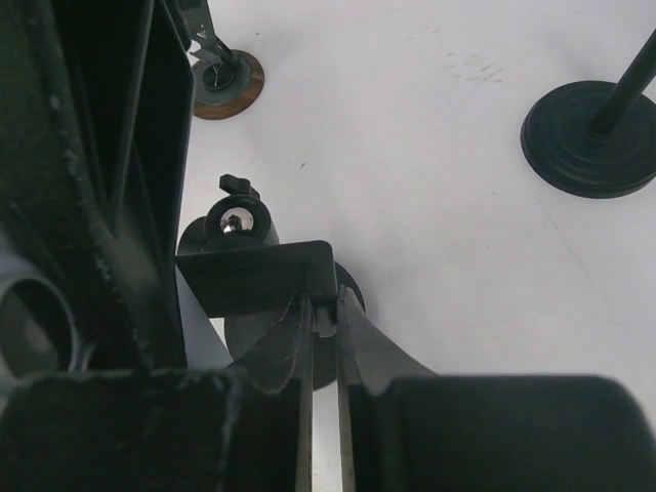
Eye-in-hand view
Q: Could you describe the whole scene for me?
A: A dark gripper reaches in from the bottom of the view, over a plain white surface with a few scuff marks. Just beyond its fingertips is a black bracket-like fixture with a knob and a shiny metal bolt, and a large dark structure fills the left side. A round black base with a pole stands at the upper right, and a round wooden-looking base with a dark fitting on it sits at the upper left.
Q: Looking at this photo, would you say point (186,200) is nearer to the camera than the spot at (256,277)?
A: No
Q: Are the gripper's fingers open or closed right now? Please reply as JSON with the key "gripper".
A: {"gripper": "closed"}
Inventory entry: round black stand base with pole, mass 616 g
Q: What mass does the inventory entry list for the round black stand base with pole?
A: 616 g
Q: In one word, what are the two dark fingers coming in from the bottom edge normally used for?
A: Gripping
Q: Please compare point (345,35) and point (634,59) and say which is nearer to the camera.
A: point (634,59)
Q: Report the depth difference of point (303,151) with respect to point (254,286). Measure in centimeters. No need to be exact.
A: 25
